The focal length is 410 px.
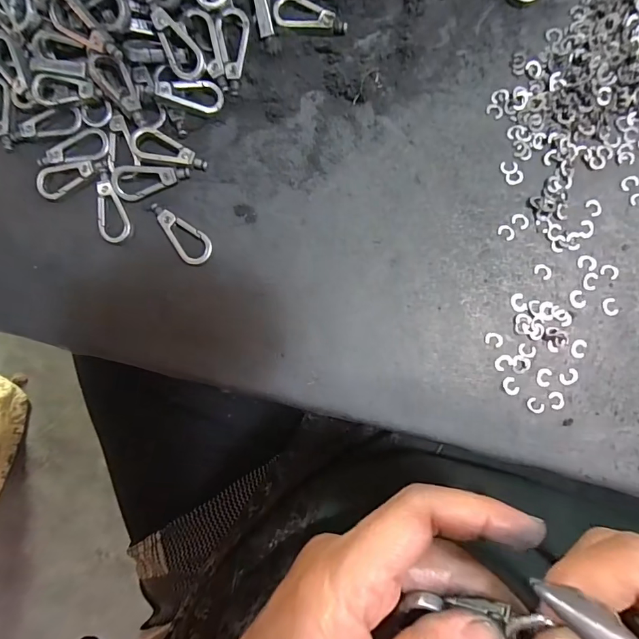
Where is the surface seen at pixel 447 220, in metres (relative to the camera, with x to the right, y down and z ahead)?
(0.060, -0.047, 0.195)

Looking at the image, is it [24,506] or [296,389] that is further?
[24,506]

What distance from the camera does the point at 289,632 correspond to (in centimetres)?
13.4

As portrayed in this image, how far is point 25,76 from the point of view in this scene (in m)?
0.20

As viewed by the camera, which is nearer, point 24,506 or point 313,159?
point 313,159

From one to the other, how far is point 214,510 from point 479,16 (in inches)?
13.89

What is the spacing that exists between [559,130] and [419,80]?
0.225 ft

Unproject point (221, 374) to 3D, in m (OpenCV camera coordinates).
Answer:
(-0.049, 0.028, 0.208)

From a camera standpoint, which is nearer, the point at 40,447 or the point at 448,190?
the point at 448,190

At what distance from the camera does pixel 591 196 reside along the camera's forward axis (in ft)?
0.62

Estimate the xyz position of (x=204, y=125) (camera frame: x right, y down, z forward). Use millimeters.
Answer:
(-56, -95, 202)

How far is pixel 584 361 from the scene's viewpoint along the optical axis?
0.620 ft

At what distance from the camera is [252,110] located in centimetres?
20.3

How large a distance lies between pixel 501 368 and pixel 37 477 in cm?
107.5

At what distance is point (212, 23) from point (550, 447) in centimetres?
25.3

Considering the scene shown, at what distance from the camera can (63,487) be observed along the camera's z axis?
952 mm

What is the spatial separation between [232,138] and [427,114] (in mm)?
95

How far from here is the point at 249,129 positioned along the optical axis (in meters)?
0.20

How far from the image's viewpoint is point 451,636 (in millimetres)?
140

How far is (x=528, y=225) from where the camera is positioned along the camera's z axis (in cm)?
19.2

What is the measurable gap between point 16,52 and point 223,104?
104mm
